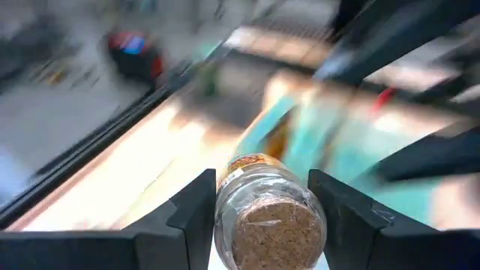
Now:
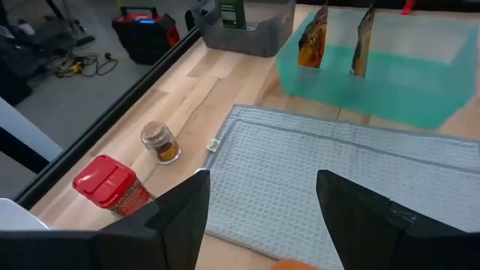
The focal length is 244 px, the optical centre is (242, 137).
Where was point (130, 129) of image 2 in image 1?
[67, 203]
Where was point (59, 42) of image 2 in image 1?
[41, 49]
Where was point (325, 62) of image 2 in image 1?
[292, 151]
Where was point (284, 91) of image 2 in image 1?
hidden
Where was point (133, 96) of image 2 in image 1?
[81, 161]
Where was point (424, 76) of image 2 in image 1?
[387, 186]
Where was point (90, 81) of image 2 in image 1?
[64, 95]
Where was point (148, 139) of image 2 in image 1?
hidden
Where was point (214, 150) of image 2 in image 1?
hidden
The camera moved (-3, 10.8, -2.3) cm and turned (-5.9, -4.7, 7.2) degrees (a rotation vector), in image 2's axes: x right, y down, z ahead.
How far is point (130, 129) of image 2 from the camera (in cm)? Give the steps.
Match in image 1: (67, 203)
Lens distortion: small
With the camera's turn undone = (67, 203) rotated by (5.9, 4.7, -7.2) degrees = (107, 193)
Shift in y = 193 - 129 = 64 px
Pixels from centre = 193 - 137 = 56 px
Depth = (focal length * move down - pixels from centre * move ahead) / shift = (244 * 10.8 - 56 * (-2.3)) / 64 = (2635.2 - (-128.8)) / 64 = 2764 / 64 = 43.2 cm
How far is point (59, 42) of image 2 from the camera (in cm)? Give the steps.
Match in image 1: (41, 49)
Lens distortion: small
With the camera's turn undone = (41, 49) rotated by (5.9, 4.7, -7.2) degrees = (56, 51)
Shift in y = 51 - 42 = 9 px, too small to triangulate
Estimated depth ~ 268.5 cm
